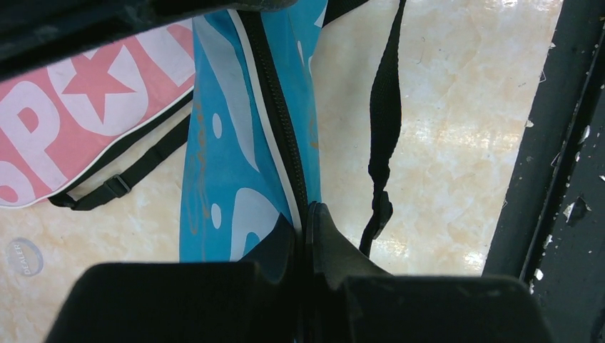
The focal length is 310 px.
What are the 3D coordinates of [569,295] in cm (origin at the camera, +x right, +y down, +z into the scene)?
(23.2, 11.0, 27.0)

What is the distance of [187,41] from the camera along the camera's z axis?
266 mm

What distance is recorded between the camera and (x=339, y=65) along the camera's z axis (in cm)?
26.6

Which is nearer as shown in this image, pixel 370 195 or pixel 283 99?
pixel 283 99

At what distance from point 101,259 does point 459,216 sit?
1.324 feet

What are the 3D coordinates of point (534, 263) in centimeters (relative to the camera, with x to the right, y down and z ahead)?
(20.5, 8.2, 27.4)

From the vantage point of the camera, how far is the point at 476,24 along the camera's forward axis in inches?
9.42

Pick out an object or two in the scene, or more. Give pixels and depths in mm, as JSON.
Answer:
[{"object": "round disc", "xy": [27, 256], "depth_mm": 390}, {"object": "pink cover", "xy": [78, 114], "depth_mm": 294}]

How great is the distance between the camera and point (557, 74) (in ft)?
0.781

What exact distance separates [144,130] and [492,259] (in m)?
0.356

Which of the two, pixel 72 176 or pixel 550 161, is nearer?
pixel 550 161

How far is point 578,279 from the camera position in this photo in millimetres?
266

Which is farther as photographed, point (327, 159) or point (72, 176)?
point (72, 176)

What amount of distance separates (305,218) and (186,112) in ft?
0.772

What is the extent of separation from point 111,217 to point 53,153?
0.089 meters

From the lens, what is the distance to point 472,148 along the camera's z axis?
0.261m

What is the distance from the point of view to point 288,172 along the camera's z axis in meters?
0.114

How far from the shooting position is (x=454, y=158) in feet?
0.873
